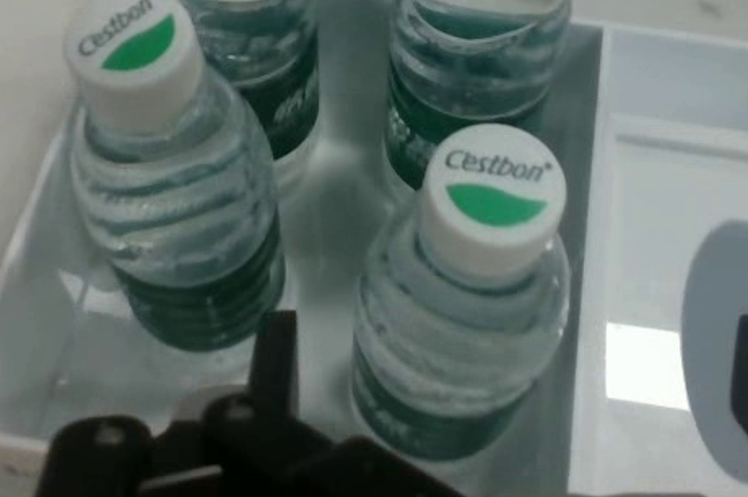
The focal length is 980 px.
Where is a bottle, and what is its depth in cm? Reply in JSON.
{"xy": [462, 311], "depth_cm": 24.2}
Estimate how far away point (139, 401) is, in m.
0.385
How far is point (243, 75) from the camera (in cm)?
34.1
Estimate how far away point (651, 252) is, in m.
0.338
